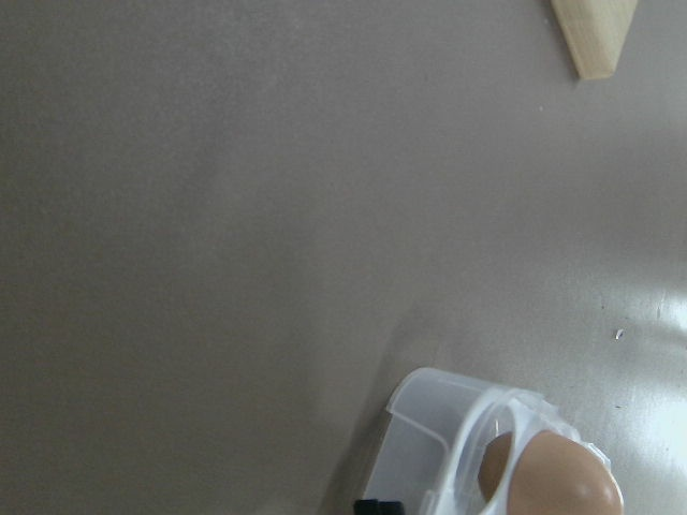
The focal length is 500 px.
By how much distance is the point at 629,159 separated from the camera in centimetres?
35.1

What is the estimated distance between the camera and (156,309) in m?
0.116

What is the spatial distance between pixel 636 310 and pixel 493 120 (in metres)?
0.276

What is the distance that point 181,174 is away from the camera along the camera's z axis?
11.7 cm

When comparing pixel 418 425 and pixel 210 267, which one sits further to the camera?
pixel 418 425

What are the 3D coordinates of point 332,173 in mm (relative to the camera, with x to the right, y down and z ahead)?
(-4, -26, 150)

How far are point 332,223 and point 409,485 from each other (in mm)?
87

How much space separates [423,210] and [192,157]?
94 mm

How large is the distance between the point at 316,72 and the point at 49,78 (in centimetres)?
7.0

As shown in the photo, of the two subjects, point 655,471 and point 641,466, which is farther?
point 655,471

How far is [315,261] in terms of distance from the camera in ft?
0.489

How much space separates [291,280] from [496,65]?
0.136m

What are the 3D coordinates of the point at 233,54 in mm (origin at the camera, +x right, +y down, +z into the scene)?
(-27, -51, 123)

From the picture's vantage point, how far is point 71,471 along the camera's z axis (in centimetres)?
10.6

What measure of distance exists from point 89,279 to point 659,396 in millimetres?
558

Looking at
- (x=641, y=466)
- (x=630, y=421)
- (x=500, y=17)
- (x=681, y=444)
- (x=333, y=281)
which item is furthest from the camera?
(x=681, y=444)

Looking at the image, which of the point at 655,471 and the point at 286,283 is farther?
the point at 655,471

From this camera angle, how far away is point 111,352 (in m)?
0.109

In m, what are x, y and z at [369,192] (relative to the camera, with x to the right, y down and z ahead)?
(0.008, -0.022, 0.163)

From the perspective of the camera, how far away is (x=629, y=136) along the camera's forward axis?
34.5 cm

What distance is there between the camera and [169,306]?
0.118 metres

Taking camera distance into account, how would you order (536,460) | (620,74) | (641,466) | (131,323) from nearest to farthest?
(131,323) → (536,460) → (620,74) → (641,466)

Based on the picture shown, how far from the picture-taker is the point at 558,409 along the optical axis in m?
0.307
